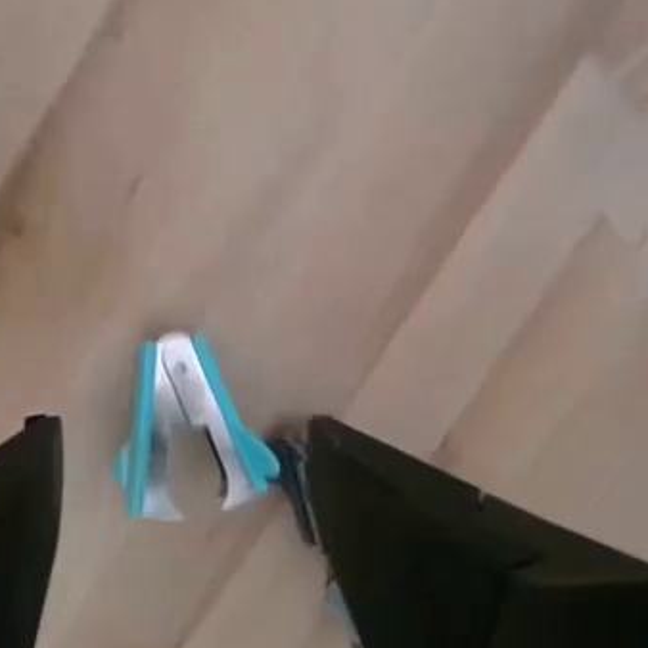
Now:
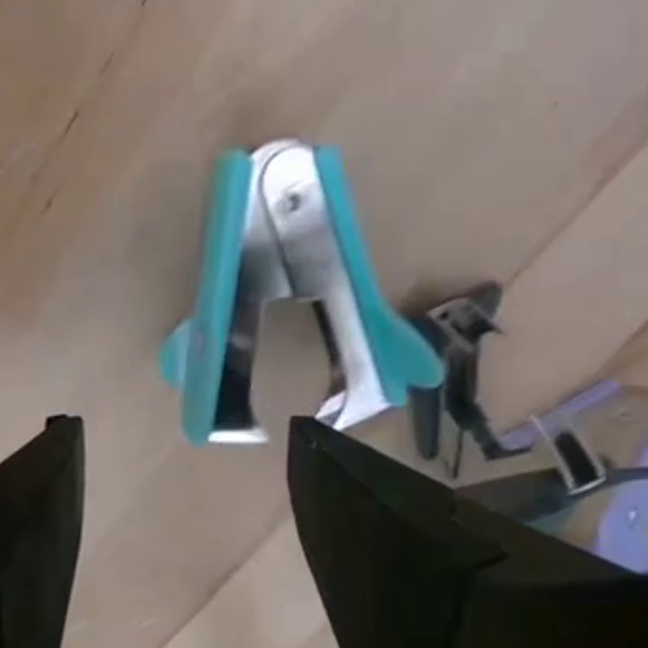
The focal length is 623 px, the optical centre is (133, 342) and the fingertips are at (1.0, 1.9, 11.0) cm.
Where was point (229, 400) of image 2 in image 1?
[152, 488]
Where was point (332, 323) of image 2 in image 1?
[215, 442]
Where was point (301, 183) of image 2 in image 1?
[186, 357]
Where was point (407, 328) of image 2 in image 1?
[259, 441]
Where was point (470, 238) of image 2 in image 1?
[303, 390]
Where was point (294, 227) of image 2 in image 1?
[184, 382]
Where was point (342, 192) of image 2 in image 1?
[210, 361]
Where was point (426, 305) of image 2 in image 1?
[281, 434]
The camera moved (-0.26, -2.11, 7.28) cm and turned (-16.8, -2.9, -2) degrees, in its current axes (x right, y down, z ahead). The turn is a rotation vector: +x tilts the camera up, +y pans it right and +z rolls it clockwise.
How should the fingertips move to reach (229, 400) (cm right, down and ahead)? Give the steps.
Match in image 1: (152, 488)
Lens distortion: small
With the camera's turn undone = (152, 488) rotated by (16.8, 2.9, 2) degrees = (181, 304)
Disparity in y = 304 − 400 = -96 px
Pixels from centre = 304 − 342 = -38 px
Depth = (focal length × move down − pixels from centre × move ahead) / disparity = (623 × (-2.11) − (-38) × 7.28) / (-96) = (-1314.53 − (-276.64)) / (-96) = -1037.89 / (-96) = 10.8 cm
Right of the camera = (x − centre x) × depth / focal length = (229 − 133) × 10.8 / 623 = 1.7 cm
Down from the camera = (y − centre y) × depth / focal length = (400 − 342) × 10.8 / 623 = 1.0 cm
From the fingertips = (right, down, depth) − fingertips = (1.7, 1.0, 10.8) − (1.0, 1.9, 11.0) = (0.7, -0.9, -0.2) cm
Would closing now pinch that exact spot? yes
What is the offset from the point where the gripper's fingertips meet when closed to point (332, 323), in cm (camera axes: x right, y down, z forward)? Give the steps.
Match in image 1: (215, 442)
Lens distortion: small
With the camera's turn undone = (215, 442) rotated by (16.8, 2.9, 2) degrees = (247, 261)
Disparity in x = 247 − 332 = -85 px
Pixels from centre = 247 − 133 = 114 px
Depth = (focal length × move right − pixels from centre × move ahead) / disparity = (623 × (-0.26) − 114 × 7.28) / (-85) = (-161.98 − 829.92) / (-85) = -991.9 / (-85) = 11.7 cm
Right of the camera = (x − centre x) × depth / focal length = (332 − 133) × 11.7 / 623 = 3.7 cm
Down from the camera = (y − centre y) × depth / focal length = (323 − 342) × 11.7 / 623 = -0.4 cm
From the fingertips = (right, down, depth) − fingertips = (3.7, -0.4, 11.7) − (1.0, 1.9, 11.0) = (2.7, -2.3, 0.7) cm
Would closing now pinch that exact spot? no
